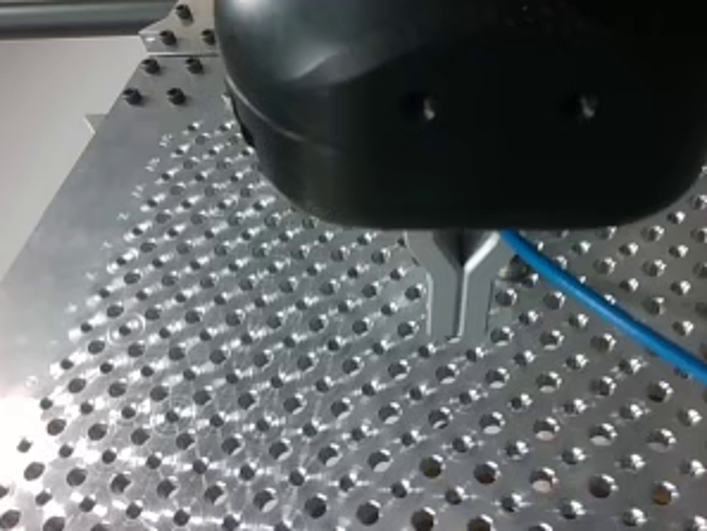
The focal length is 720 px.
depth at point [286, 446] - 0.286 m.
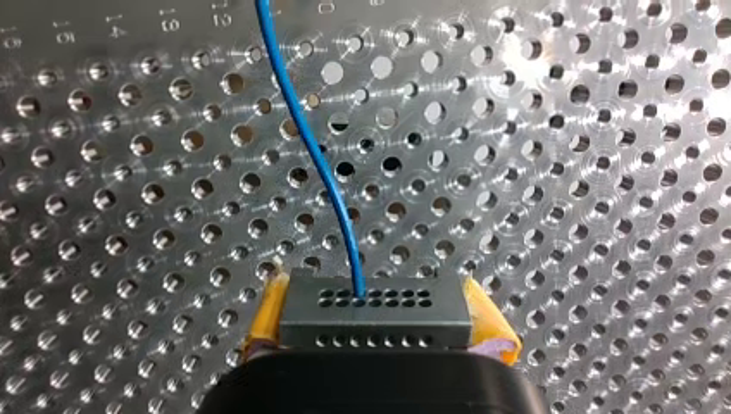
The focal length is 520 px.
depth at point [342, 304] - 0.115 m.
